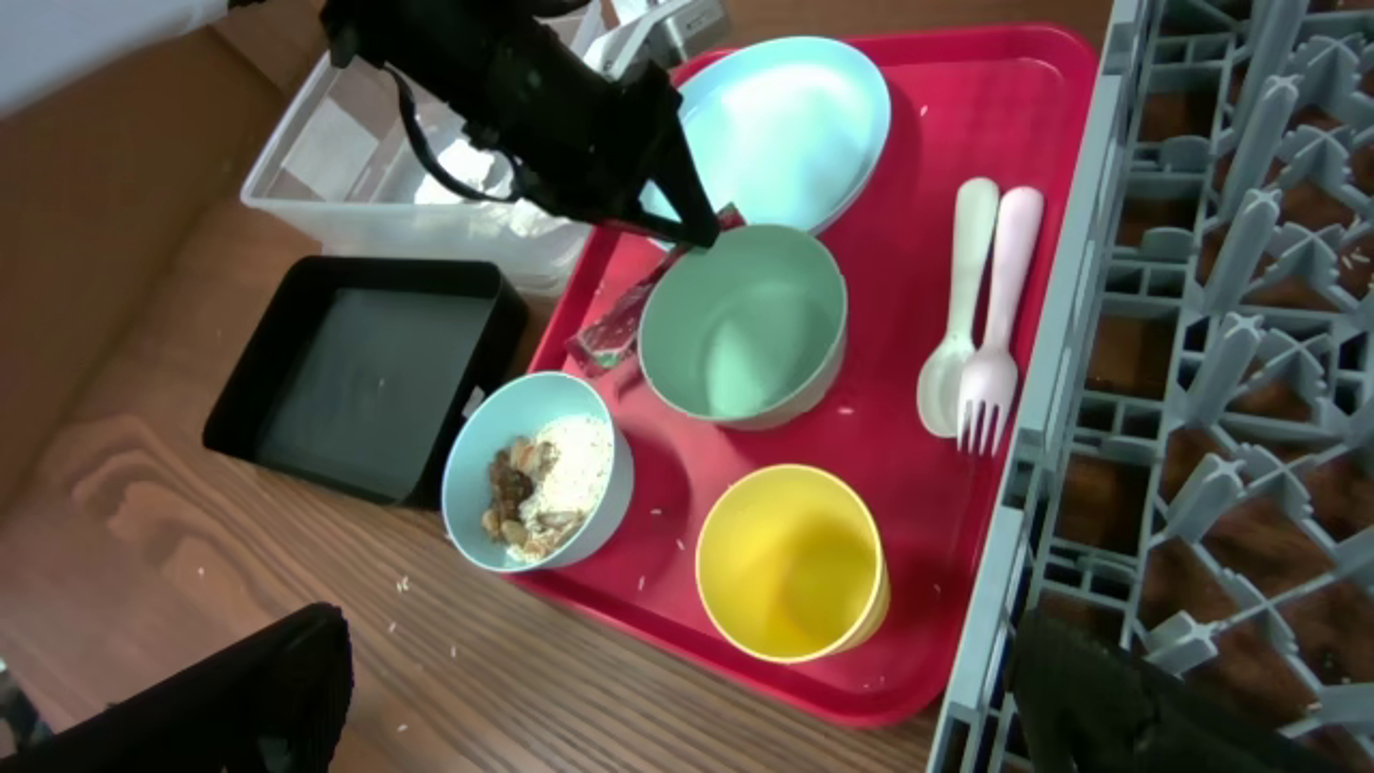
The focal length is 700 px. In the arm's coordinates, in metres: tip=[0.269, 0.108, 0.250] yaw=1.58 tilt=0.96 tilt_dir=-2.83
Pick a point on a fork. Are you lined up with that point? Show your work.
Fork: pixel (990, 368)
Where the gripper would land if lowered vertically: (908, 707)
Error right in the image ≈ 0.060 m
Error up in the image ≈ 0.148 m
Image right, in the arm's axes = (cos(yaw), sin(yaw)) = (cos(1.58), sin(1.58)) = (-0.009, 1.000)
Image up, in the arm's axes = (-sin(yaw), cos(yaw)) = (-1.000, -0.009)
Move = error right × image right + error up × image up = 0.060 × (-0.009, 1.000) + 0.148 × (-1.000, -0.009) = (-0.149, 0.059) m
Target = tip + move = (0.269, 0.108) + (-0.149, 0.059) = (0.120, 0.167) m
Distance to move = √((-0.149)² + 0.059²) = 0.160 m
Lined up (within 0.02 m)? 0.160 ≥ 0.02, so no
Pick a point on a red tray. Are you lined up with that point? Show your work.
Red tray: pixel (990, 86)
Where the gripper would land if lowered vertically: (908, 707)
Error right in the image ≈ 0.096 m
Error up in the image ≈ 0.346 m
Image right, in the arm's axes = (cos(yaw), sin(yaw)) = (cos(1.58), sin(1.58)) = (-0.009, 1.000)
Image up, in the arm's axes = (-sin(yaw), cos(yaw)) = (-1.000, -0.009)
Move = error right × image right + error up × image up = 0.096 × (-0.009, 1.000) + 0.346 × (-1.000, -0.009) = (-0.347, 0.093) m
Target = tip + move = (0.269, 0.108) + (-0.347, 0.093) = (-0.078, 0.201) m
Distance to move = √((-0.347)² + 0.093²) = 0.359 m
Lined up (within 0.02 m)? 0.359 ≥ 0.02, so no
